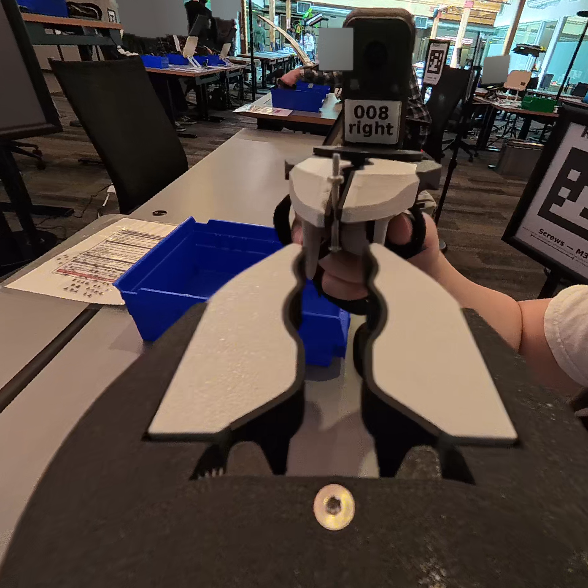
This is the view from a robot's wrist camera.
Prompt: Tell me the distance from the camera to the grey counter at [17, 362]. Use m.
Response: 0.5 meters

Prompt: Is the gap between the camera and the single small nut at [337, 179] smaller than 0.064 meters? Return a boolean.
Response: false

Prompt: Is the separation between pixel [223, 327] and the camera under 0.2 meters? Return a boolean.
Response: true

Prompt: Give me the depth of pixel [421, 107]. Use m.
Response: 1.9 meters

